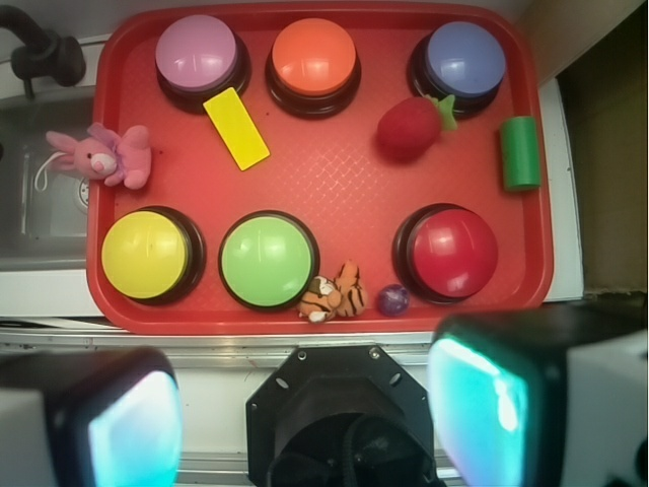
<question>Give me the depth of the red plastic tray located at (326, 194). Tell me briefly.</question>
<answer>Depth: 30.7 cm.</answer>
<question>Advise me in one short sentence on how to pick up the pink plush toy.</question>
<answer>Grip it gently around its soft body rather than pulling on its ears or the loop.</answer>
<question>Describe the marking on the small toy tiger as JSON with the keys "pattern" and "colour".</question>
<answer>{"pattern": "stripes", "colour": "black"}</answer>
<question>Distance of the spot located at (410, 128) relative to the glossy red dome button located at (450, 252)? Tell me briefly.</question>
<answer>10.6 cm or so.</answer>
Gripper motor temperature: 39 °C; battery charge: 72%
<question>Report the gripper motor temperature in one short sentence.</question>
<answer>The gripper motor temperature is 39 °C.</answer>
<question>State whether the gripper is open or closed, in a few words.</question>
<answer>The gripper is open.</answer>
